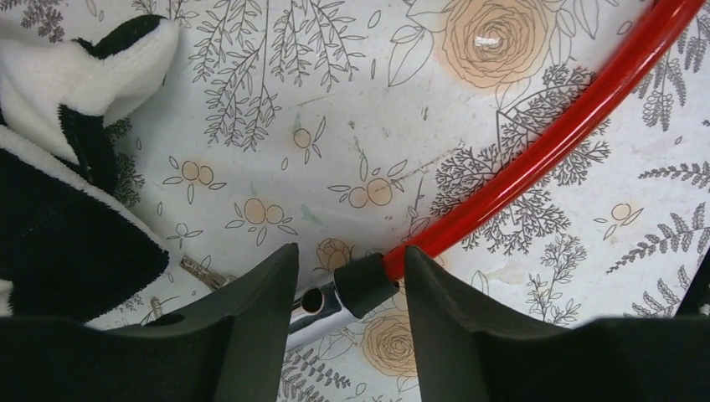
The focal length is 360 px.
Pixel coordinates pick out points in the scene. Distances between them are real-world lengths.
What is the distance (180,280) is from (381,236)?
0.111 m

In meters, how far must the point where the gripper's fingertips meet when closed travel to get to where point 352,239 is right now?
0.021

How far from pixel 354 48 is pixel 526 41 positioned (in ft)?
0.220

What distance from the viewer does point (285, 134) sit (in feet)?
0.530

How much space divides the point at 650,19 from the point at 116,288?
0.229m

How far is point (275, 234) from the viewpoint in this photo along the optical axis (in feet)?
0.575

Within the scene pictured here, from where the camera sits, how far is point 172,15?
154 millimetres

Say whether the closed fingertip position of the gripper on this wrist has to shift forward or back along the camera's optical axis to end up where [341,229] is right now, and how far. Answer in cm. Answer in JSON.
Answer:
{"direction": "forward", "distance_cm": 2.1}

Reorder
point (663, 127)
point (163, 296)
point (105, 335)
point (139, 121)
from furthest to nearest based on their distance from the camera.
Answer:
point (163, 296) → point (139, 121) → point (663, 127) → point (105, 335)

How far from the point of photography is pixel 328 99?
0.155 meters

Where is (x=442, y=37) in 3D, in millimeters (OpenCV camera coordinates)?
(34, -66, 142)

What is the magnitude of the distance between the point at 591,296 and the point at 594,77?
95 millimetres

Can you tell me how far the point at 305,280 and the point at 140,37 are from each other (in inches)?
4.85

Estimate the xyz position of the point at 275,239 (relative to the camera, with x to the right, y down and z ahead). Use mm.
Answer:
(-40, 17, 176)

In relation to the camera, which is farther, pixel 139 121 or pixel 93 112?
pixel 139 121

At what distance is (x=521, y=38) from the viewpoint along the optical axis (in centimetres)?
13.8

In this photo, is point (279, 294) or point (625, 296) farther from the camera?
point (625, 296)

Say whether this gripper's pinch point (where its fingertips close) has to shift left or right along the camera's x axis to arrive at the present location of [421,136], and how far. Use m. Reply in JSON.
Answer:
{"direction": "right", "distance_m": 0.030}

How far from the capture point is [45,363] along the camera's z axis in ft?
0.106

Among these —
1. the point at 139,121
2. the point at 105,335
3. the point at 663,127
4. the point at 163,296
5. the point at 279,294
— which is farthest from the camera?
the point at 163,296

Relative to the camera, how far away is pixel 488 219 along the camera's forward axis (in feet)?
0.504

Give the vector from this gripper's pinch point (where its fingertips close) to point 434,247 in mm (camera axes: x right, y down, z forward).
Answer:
(36, 0, 8)

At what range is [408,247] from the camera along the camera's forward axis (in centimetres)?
14.1

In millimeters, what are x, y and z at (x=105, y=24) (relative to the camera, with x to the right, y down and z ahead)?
(-113, -81, 160)

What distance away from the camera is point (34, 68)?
12.0 cm

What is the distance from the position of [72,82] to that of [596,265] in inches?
8.44

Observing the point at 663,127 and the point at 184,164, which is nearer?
the point at 663,127
